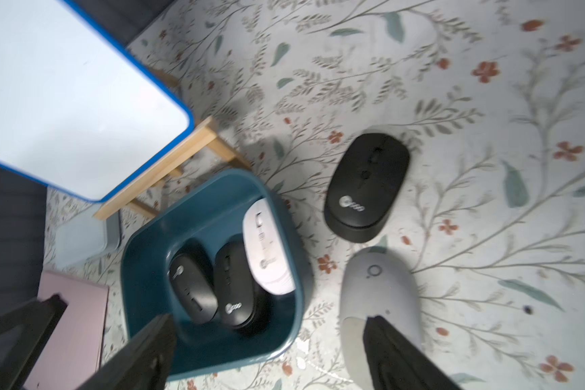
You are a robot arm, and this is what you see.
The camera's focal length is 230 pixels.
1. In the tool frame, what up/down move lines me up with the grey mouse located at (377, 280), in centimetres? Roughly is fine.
Down 5 cm
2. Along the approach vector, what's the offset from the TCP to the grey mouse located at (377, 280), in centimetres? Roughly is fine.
8 cm
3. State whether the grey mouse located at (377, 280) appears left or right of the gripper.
Right
